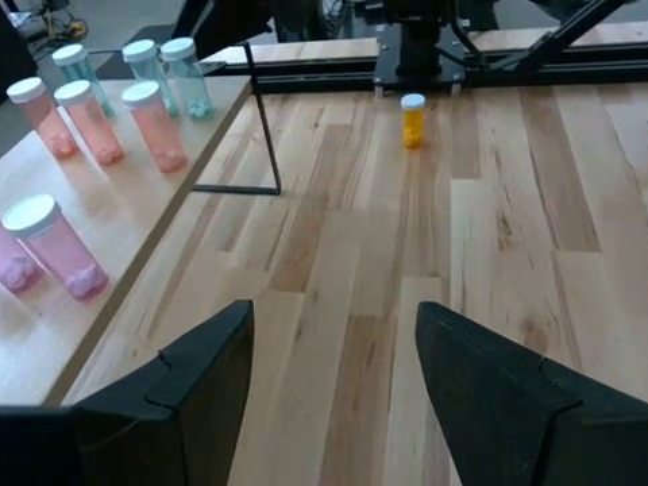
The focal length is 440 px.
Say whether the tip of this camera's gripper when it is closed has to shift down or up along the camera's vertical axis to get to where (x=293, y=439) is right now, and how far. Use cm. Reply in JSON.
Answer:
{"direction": "down", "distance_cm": 12.6}

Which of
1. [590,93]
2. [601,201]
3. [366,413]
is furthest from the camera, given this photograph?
[590,93]

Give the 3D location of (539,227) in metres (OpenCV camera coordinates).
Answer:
(0.209, -0.015, 0.434)

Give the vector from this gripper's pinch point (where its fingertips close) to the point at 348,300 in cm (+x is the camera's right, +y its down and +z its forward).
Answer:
(1.7, 3.3, 29.1)

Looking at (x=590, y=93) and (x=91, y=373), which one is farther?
(x=590, y=93)

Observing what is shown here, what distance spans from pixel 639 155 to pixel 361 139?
308mm

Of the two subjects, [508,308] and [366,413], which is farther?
[508,308]

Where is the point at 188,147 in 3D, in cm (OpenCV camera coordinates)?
(-10.6, -7.4, 33.6)

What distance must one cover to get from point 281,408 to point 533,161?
38.3 centimetres

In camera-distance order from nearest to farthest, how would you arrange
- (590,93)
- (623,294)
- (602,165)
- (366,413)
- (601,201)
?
(366,413) → (623,294) → (601,201) → (602,165) → (590,93)

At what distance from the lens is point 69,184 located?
1.052 ft

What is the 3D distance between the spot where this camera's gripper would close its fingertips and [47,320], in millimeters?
202

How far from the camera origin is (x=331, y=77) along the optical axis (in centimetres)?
66.3

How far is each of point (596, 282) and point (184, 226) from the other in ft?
1.360

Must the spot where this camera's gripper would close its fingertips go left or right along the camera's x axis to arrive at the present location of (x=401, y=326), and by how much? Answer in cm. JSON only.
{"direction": "right", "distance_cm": 6.1}

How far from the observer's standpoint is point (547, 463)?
0.204 feet

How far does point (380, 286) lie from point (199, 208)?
24.3cm

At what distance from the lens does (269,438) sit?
324 millimetres

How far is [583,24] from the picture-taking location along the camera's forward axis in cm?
54.5

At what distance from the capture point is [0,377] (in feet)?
0.694

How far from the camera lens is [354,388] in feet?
1.127

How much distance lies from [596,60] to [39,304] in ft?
2.301

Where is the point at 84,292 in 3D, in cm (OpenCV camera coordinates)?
(-13.6, 2.8, 24.0)

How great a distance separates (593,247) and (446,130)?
23.1 cm

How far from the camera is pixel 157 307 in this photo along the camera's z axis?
0.423 meters

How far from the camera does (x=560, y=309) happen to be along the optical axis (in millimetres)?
370
